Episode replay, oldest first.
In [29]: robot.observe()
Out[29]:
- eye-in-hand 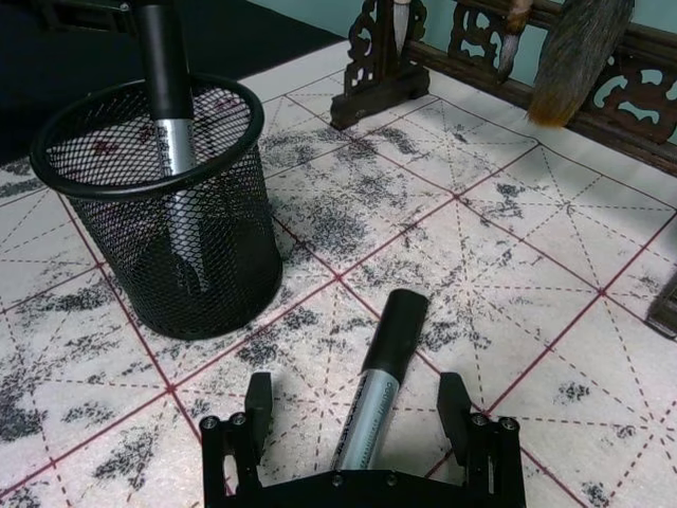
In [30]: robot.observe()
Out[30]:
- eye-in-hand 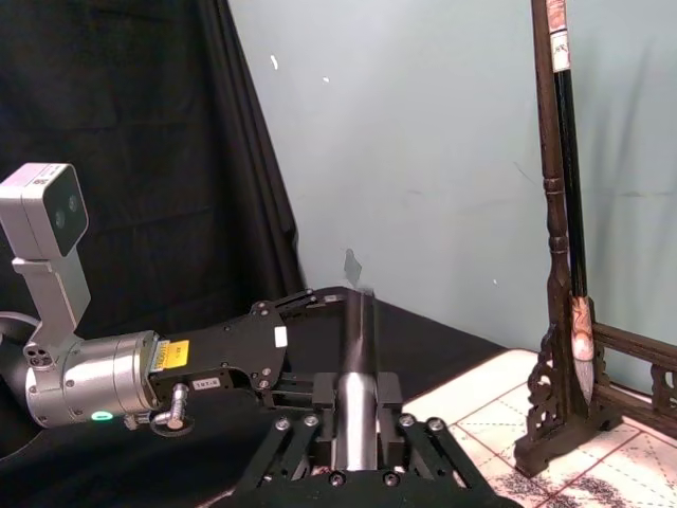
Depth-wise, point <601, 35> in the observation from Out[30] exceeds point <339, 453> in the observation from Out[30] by 6.8 inches.
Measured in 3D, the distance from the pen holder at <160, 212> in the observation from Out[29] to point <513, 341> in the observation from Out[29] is 6.7 inches.
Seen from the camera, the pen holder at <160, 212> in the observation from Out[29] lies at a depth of 6.0 inches.
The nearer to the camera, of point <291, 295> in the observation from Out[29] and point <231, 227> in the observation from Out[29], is point <231, 227> in the observation from Out[29].
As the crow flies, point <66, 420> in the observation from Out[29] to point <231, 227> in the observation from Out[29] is 4.5 inches.
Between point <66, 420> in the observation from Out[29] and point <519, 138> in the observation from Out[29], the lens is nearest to point <66, 420> in the observation from Out[29].
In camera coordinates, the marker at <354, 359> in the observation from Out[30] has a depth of 6.4 inches.
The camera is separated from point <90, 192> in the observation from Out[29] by 5.5 inches.
